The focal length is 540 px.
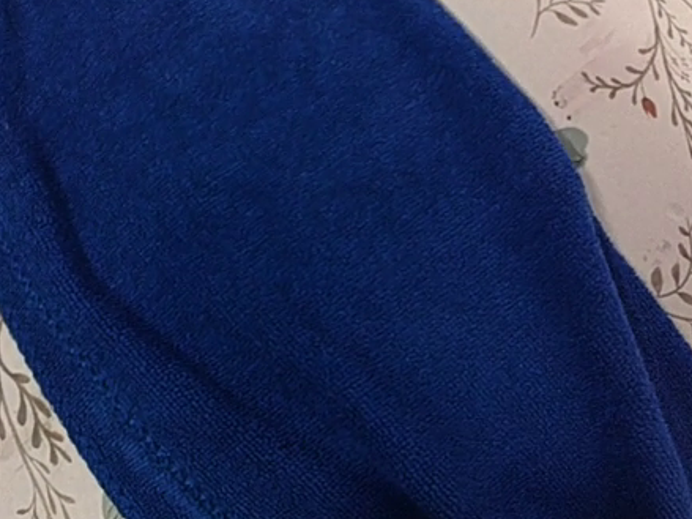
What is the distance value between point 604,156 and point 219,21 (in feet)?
0.37

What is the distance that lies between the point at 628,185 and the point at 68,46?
164mm

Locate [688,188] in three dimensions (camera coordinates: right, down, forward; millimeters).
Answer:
(99, -22, 134)

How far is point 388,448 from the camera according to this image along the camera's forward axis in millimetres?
117

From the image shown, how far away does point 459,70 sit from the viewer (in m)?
0.13

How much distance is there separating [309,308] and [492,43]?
9.0 centimetres

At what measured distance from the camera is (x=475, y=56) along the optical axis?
13.3cm

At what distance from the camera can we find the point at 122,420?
11.7 cm

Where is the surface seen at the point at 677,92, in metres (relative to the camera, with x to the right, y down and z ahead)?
(0.102, -0.053, 0.139)

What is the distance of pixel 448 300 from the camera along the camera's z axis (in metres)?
0.12

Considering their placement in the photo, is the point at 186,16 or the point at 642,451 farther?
the point at 186,16

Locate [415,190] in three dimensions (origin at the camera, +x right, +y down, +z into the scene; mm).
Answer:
(17, -17, 129)

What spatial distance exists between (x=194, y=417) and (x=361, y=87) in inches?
3.58

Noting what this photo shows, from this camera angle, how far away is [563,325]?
0.397 ft

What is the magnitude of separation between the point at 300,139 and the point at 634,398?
0.10m

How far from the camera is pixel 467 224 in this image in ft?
0.42

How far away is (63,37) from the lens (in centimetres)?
13.7

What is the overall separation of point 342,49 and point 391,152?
1.26 inches

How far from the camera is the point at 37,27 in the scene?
0.14 metres
